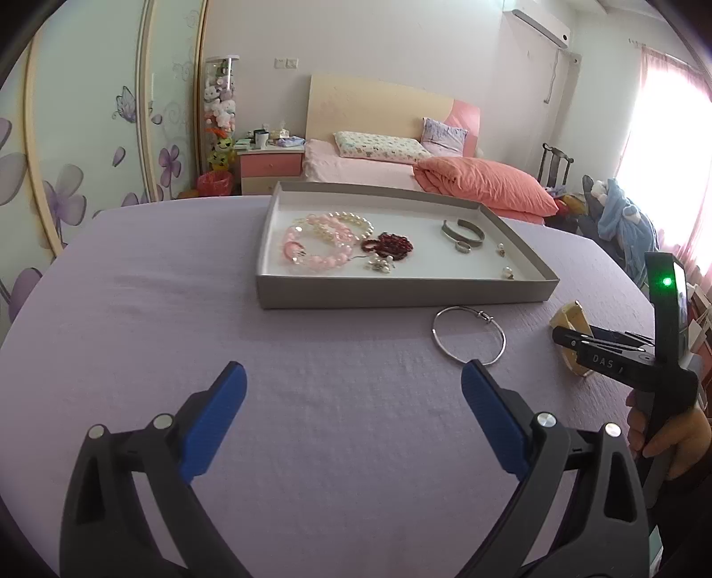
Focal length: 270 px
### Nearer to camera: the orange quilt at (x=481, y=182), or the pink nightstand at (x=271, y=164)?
The orange quilt.

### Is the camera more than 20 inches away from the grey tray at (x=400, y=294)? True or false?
False

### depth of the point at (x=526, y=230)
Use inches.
Somewhere near 18 inches.

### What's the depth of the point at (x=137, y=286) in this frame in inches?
Roughly 8 inches.

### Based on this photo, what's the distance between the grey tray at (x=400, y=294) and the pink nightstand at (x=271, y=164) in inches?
My estimate is 71 inches.

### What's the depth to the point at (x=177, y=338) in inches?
7 inches.

